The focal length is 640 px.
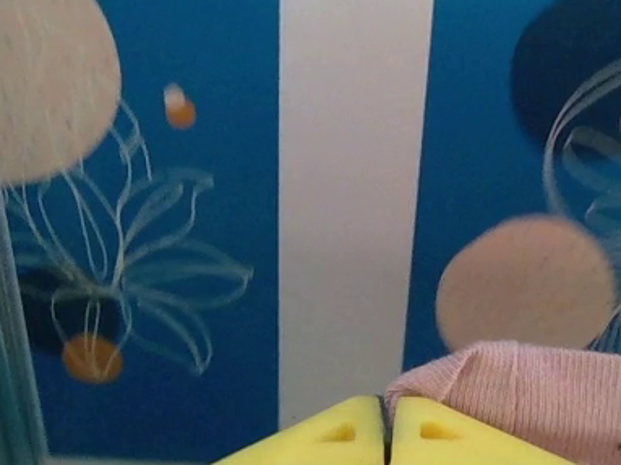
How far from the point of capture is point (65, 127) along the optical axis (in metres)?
0.567

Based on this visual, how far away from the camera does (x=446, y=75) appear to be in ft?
1.690

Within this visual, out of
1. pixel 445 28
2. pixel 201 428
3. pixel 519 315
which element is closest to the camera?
pixel 445 28

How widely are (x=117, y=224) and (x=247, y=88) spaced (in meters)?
0.179

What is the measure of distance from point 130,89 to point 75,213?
5.16 inches

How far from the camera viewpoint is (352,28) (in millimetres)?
507

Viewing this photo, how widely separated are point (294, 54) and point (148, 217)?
0.665ft

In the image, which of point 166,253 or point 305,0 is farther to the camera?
point 166,253

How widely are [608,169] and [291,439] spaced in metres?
0.533

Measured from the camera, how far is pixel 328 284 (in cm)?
61.0

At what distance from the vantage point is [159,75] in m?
0.539

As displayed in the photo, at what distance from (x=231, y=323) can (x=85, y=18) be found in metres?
0.303

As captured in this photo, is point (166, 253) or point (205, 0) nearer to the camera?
point (205, 0)

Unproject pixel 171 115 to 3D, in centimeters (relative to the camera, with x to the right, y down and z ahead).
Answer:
(-11.8, -10.0, 55.3)

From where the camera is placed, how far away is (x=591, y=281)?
583mm

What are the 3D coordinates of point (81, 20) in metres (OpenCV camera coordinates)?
(-0.184, -0.172, 0.526)

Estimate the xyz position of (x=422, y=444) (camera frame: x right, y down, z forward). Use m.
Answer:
(0.013, 0.025, 0.076)

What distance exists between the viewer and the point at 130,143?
56.8 centimetres

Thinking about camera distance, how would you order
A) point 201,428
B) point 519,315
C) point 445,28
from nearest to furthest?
point 445,28 → point 519,315 → point 201,428

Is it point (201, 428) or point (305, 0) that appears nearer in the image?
point (305, 0)

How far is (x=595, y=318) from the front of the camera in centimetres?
59.9

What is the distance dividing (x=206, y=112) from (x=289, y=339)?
0.236m

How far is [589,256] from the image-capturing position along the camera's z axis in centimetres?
57.2
